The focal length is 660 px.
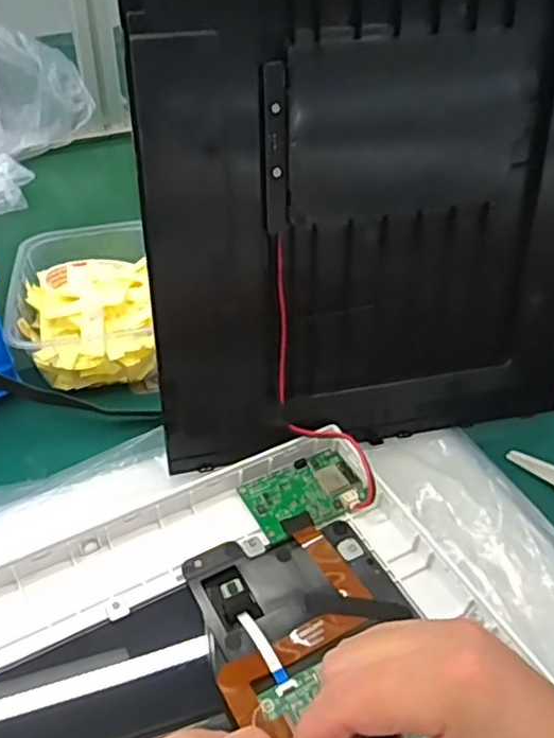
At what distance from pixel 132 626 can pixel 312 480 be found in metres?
0.125

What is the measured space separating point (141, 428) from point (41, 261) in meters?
0.182

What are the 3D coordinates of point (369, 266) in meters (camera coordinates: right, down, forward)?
(0.048, -0.054, 0.357)

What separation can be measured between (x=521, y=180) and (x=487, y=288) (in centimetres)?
5.8

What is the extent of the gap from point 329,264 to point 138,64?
133mm

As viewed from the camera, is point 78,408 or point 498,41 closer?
point 498,41

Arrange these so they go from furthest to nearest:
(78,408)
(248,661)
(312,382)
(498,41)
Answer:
(78,408)
(312,382)
(498,41)
(248,661)

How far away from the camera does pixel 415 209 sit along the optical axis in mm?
348

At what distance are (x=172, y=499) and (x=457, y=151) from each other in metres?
0.229

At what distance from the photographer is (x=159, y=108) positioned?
11.20 inches

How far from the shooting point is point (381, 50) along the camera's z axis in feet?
1.010

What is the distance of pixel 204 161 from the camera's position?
11.81 inches

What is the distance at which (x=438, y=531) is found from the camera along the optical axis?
36.0 centimetres

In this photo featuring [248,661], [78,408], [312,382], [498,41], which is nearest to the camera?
[248,661]

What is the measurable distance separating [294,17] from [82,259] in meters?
0.290

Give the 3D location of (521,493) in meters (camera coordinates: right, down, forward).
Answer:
(0.135, 0.070, 0.383)

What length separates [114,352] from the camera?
42.9 cm

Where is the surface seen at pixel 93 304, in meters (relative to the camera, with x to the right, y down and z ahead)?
(-0.126, -0.044, 0.444)

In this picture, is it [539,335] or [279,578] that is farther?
[539,335]

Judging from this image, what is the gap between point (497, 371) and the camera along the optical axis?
402 mm

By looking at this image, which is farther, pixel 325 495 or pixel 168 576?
pixel 325 495

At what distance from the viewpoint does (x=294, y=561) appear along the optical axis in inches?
13.15

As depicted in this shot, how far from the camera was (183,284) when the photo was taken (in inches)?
12.71
